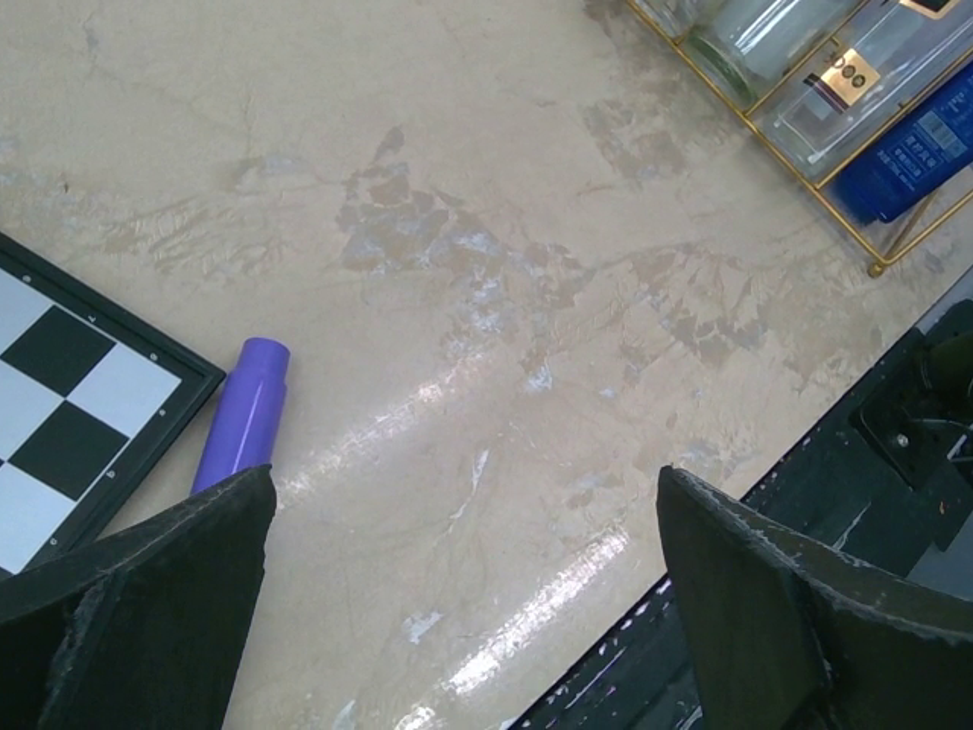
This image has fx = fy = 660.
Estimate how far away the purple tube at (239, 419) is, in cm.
30.4
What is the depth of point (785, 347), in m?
0.489
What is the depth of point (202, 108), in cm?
40.1
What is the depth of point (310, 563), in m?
0.333
